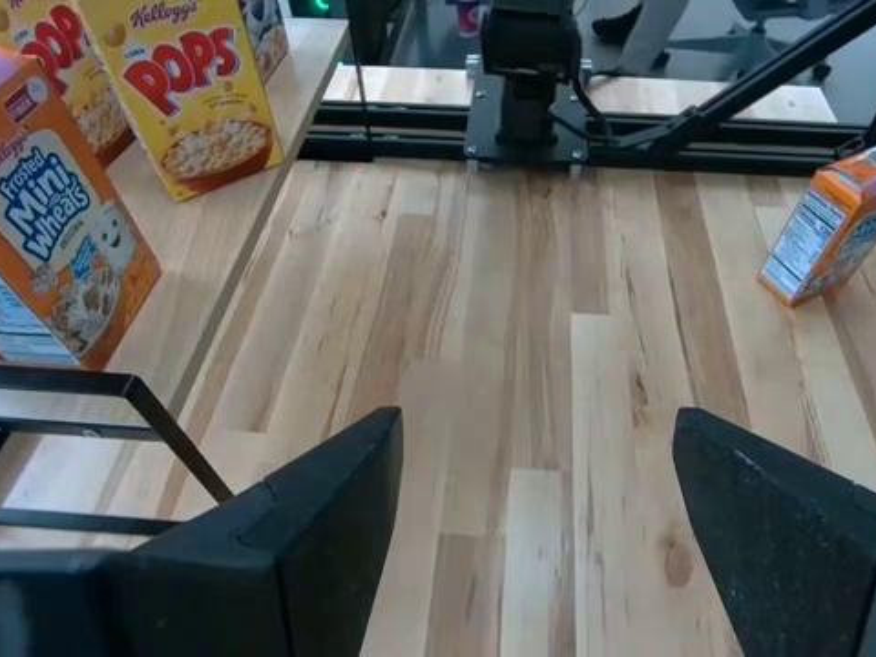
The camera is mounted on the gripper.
Project the fingertip-to-cereal box @ (x=170, y=42) vector onto the approach axis: how long is it?
Answer:
24.6 centimetres
For alignment with the cereal box @ (x=170, y=42), would you move the gripper left or right?
Answer:
left
To point directly at the cereal box @ (x=170, y=42), which way does the arm need to shift in the wrist camera view, upward or downward?
Answer:
up
